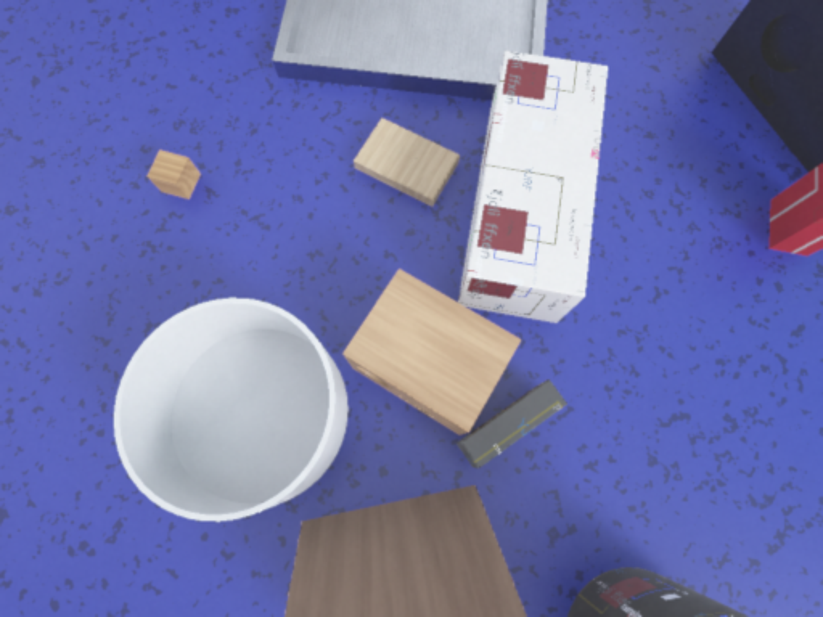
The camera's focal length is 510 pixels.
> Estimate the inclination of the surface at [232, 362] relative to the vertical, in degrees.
90°.
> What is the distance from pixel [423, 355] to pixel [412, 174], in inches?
4.7 inches.
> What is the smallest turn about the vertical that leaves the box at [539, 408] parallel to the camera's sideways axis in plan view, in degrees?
34°.
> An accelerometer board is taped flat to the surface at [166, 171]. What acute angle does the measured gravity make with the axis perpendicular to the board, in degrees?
1°.
